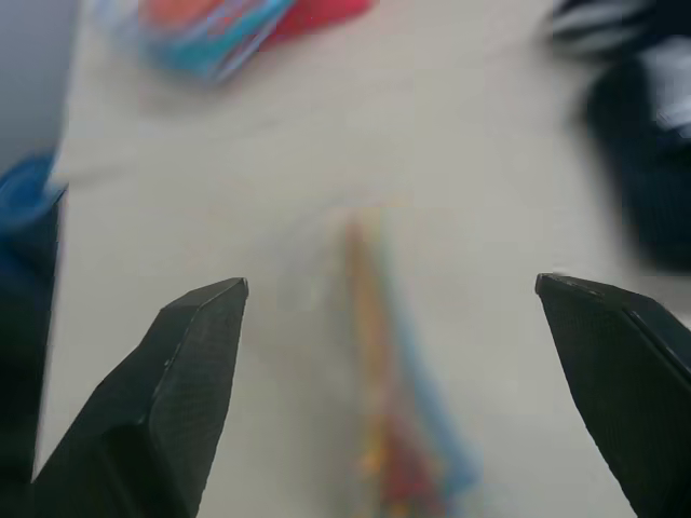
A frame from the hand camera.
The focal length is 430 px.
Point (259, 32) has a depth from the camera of 14 inches.
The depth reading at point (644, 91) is 11 inches.
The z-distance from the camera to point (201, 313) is 3 inches.
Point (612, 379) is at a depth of 3 inches.
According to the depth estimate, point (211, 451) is 3 inches from the camera.
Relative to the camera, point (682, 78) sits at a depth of 10 inches.
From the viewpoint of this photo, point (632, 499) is 3 inches away.
